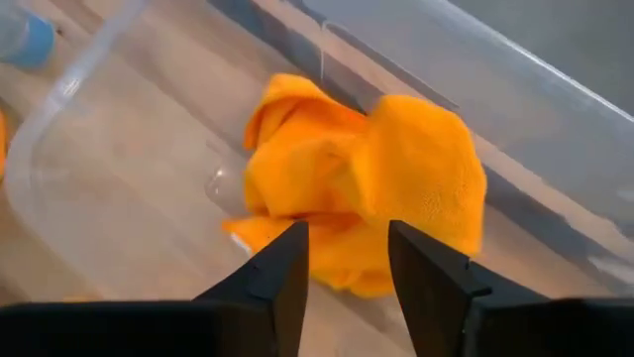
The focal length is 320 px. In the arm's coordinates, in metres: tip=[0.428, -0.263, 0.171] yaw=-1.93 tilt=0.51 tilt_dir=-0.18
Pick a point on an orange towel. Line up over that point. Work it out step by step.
Orange towel: at (351, 170)
Spot straight below the gripper: (355, 230)
Gap right in the picture ≈ -0.001 m
Gap up in the picture ≈ 0.037 m
Picture right, in the arm's axes = (cos(yaw), sin(yaw)) = (cos(-1.93), sin(-1.93)) = (-0.352, -0.936)
Picture up, in the arm's axes = (-sin(yaw), cos(yaw)) = (0.936, -0.352)
Move = gap right × picture right + gap up × picture up = -0.001 × (-0.352, -0.936) + 0.037 × (0.936, -0.352) = (0.035, -0.012) m
Goal = tip + move = (0.428, -0.263) + (0.035, -0.012) = (0.463, -0.275) m
Distance to move = √(0.035² + (-0.012)²) = 0.037 m
Lined up already (within 0.02 m)? 0.037 ≥ 0.02, so no
